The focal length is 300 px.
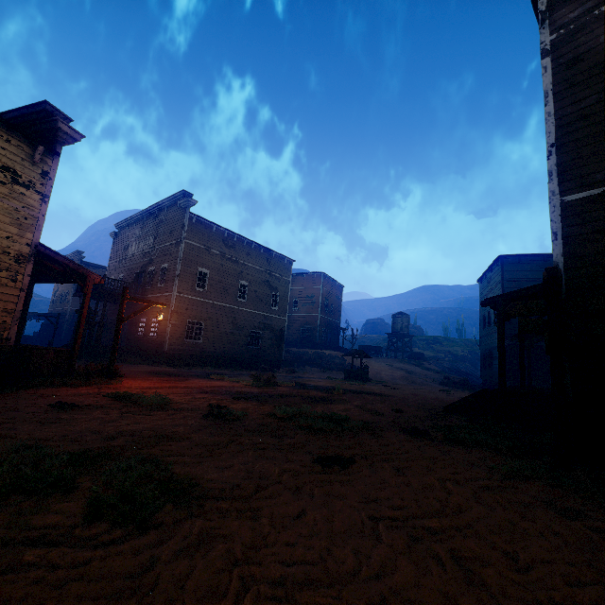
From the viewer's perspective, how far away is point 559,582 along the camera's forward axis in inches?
81.5

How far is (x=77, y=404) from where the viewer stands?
670 cm

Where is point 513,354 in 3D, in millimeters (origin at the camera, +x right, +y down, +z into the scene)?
(16468, 4089, 23578)

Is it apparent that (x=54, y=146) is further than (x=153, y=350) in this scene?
No

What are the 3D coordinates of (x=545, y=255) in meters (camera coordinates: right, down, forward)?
(19.34, -3.72, 24.03)

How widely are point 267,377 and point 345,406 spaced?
18.6 feet

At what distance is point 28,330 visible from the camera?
67750 mm

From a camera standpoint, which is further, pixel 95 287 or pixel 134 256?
pixel 134 256

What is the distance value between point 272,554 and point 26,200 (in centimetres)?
1162

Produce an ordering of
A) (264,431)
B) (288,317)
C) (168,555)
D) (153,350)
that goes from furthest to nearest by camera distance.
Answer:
(288,317) → (153,350) → (264,431) → (168,555)

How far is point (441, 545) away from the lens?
246cm

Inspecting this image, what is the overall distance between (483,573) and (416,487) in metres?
1.49

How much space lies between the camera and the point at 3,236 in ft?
28.1

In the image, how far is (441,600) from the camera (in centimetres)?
193

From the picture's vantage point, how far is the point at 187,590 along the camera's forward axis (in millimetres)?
1880

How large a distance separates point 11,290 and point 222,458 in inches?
354

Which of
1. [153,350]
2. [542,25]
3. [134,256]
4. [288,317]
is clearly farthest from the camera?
[288,317]

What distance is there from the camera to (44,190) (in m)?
9.49

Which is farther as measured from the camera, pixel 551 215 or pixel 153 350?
pixel 153 350

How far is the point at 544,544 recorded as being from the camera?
2.49 meters

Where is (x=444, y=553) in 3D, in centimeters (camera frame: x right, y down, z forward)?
(111, 196, 236)

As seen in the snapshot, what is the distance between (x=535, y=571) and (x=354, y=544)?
129 centimetres

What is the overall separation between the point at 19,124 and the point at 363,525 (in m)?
15.3
